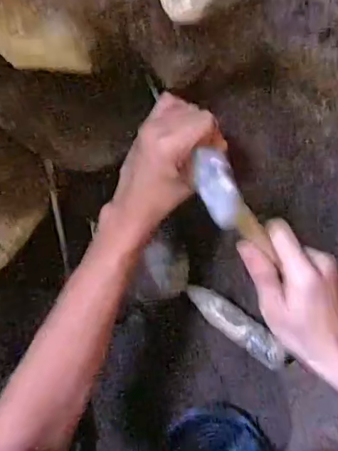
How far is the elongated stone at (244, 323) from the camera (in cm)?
56.0
